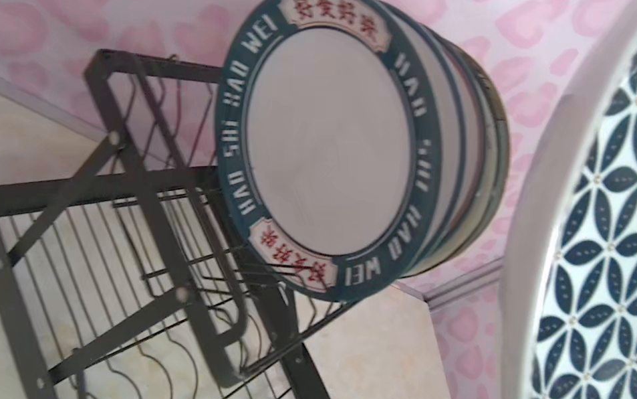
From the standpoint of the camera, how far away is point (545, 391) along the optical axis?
158mm

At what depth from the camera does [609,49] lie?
0.103 metres

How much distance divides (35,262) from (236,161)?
223mm

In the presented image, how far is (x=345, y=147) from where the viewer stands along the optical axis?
0.988ft

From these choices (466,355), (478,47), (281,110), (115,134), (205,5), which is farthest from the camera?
(466,355)

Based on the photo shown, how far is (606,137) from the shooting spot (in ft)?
0.520

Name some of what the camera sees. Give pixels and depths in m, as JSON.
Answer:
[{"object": "teal-lettered plate", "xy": [327, 138], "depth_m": 0.309}]

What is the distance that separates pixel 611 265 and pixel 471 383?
0.848 meters

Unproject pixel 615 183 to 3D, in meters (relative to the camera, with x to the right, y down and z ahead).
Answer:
(0.107, -0.006, 0.166)

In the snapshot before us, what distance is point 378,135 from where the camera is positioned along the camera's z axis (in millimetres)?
281

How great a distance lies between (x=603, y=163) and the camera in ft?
0.530

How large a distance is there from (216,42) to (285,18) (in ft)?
0.799

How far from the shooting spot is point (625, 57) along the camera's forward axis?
9.6cm

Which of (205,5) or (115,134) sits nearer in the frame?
(115,134)

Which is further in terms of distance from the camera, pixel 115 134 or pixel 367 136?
pixel 367 136

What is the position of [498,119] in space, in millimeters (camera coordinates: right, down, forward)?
(133, -56, 339)

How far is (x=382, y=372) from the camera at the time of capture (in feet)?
2.455

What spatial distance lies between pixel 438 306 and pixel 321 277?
778 millimetres
